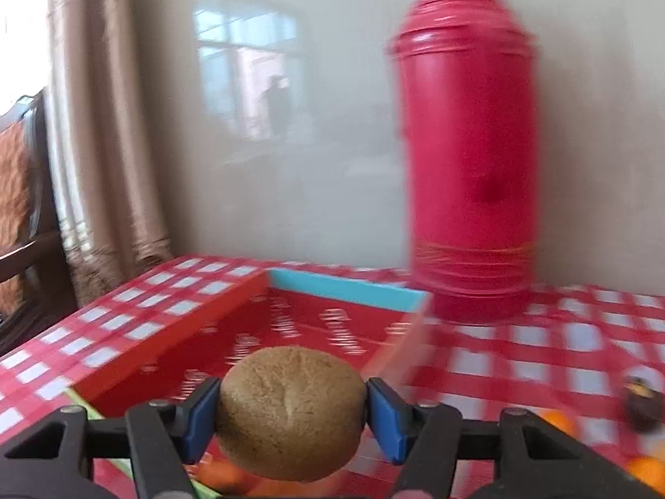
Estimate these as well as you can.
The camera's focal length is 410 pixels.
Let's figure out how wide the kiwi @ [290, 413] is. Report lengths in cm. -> 4.3 cm
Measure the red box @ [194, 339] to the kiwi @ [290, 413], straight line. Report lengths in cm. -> 24.6 cm
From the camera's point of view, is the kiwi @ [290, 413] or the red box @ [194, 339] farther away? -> the red box
